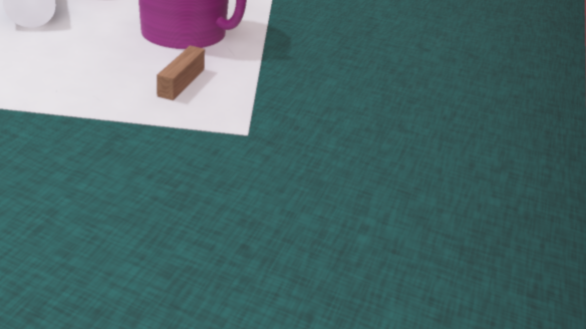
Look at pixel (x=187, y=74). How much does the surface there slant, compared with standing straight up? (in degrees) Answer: ~1°
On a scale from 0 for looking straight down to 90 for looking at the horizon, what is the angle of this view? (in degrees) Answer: ~55°
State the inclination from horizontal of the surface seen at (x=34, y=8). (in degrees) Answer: ~90°
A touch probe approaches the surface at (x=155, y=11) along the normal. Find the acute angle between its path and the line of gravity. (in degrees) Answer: ~88°
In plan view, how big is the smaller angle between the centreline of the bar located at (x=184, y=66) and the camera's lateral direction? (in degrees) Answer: ~73°
